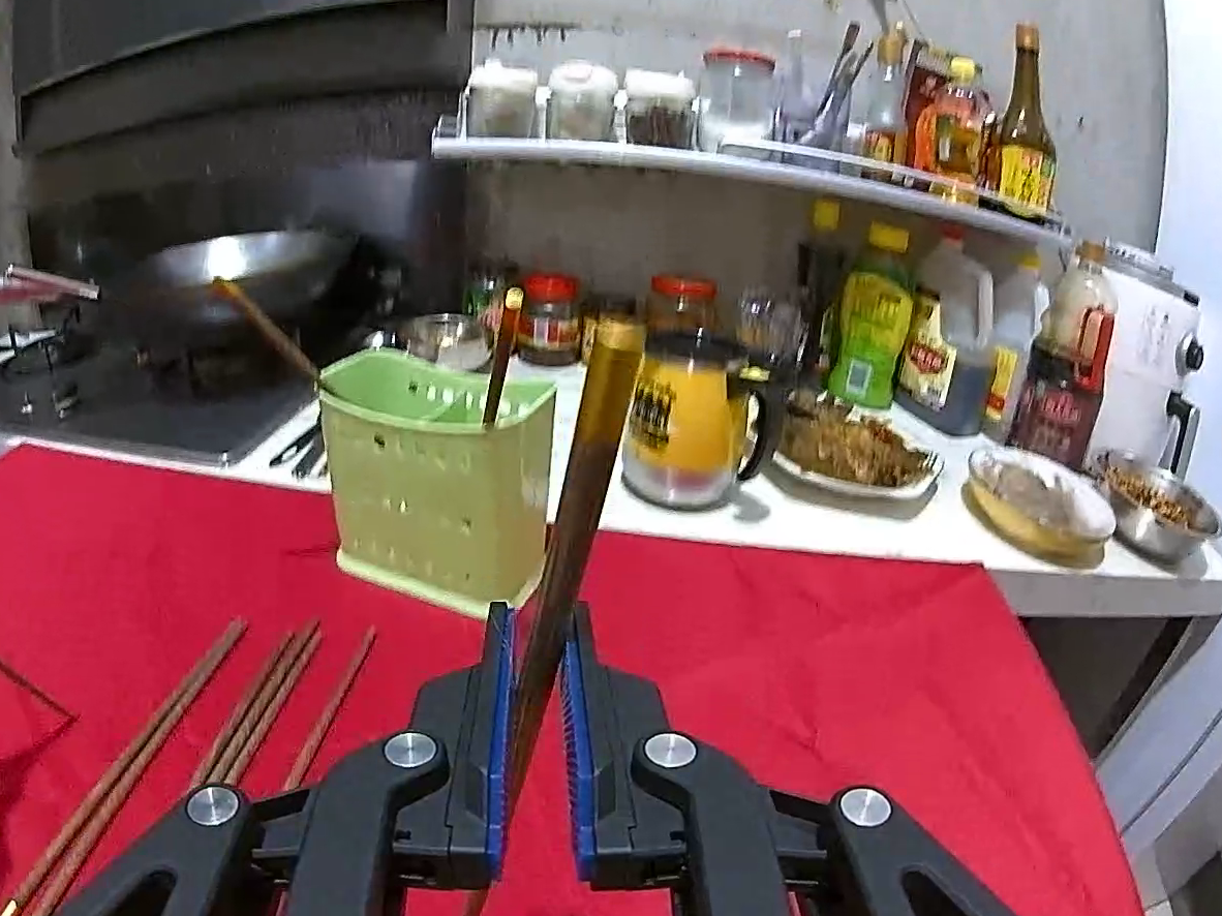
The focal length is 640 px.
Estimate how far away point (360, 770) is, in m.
0.070
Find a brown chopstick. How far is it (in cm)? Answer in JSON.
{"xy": [110, 805], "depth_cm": 23.5}
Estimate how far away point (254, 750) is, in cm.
28.5
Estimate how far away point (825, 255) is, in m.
0.718
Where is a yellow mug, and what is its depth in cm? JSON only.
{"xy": [695, 386], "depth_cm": 47.2}
